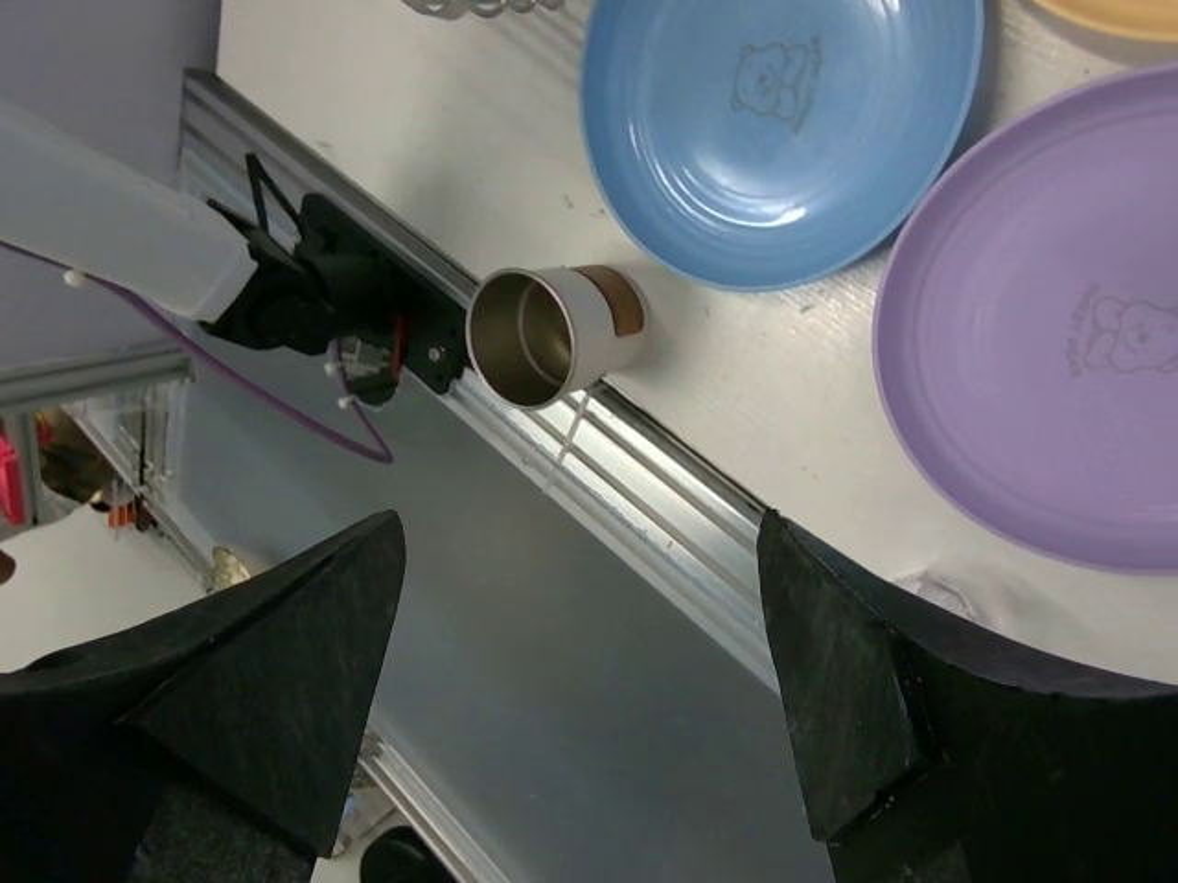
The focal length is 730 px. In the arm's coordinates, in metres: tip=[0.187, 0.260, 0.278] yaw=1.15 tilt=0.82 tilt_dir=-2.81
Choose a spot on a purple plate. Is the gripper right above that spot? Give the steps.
Purple plate: pixel (1027, 304)
Going straight down, the gripper lands at: (913, 342)
Error right in the picture ≈ 0.043 m
Error up in the picture ≈ 0.021 m
Picture right, in the arm's axes = (cos(yaw), sin(yaw)) = (cos(1.15), sin(1.15)) = (0.408, 0.913)
Picture up, in the arm's axes = (-sin(yaw), cos(yaw)) = (-0.913, 0.408)
Move = error right * picture right + error up * picture up = 0.043 * (0.408, 0.913) + 0.021 * (-0.913, 0.408) = (-0.002, 0.048) m
Goal = tip + move = (0.187, 0.260) + (-0.002, 0.048) = (0.185, 0.308) m
Distance to move = sqrt((-0.002)^2 + 0.048^2) = 0.048 m
Lined up (within 0.02 m)? 0.048 >= 0.02, so no
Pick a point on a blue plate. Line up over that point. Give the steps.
Blue plate: pixel (766, 137)
Going straight down, the gripper lands at: (913, 342)
Error right in the picture ≈ -0.085 m
Error up in the picture ≈ 0.096 m
Picture right, in the arm's axes = (cos(yaw), sin(yaw)) = (cos(1.15), sin(1.15)) = (0.408, 0.913)
Picture up, in the arm's axes = (-sin(yaw), cos(yaw)) = (-0.913, 0.408)
Move = error right * picture right + error up * picture up = -0.085 * (0.408, 0.913) + 0.096 * (-0.913, 0.408) = (-0.122, -0.038) m
Goal = tip + move = (0.187, 0.260) + (-0.122, -0.038) = (0.065, 0.222) m
Distance to move = sqrt((-0.122)^2 + (-0.038)^2) = 0.128 m
Lined up already (within 0.02 m)? 0.128 >= 0.02, so no
